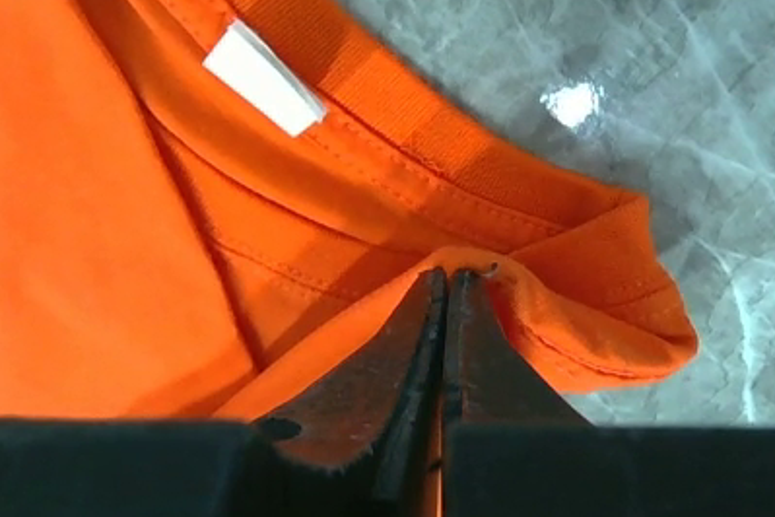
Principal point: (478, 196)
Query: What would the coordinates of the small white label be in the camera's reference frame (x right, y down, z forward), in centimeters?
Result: (-4.9, -2.8, 16.0)
